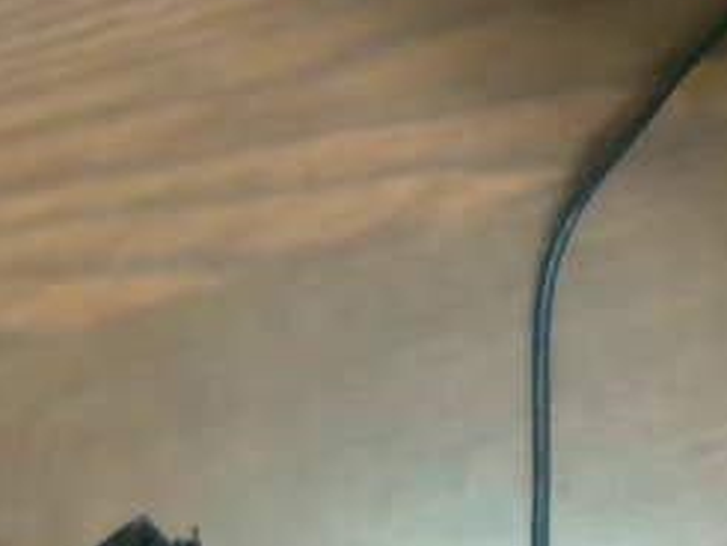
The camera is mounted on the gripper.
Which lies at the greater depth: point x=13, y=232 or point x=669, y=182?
point x=13, y=232
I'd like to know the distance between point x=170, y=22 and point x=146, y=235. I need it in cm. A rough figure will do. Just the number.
7
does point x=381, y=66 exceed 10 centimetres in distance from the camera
Yes
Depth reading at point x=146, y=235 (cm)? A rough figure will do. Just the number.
29
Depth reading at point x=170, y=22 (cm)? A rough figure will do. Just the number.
30
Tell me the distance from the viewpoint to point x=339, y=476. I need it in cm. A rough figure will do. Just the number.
28
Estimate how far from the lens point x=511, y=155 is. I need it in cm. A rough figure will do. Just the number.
27
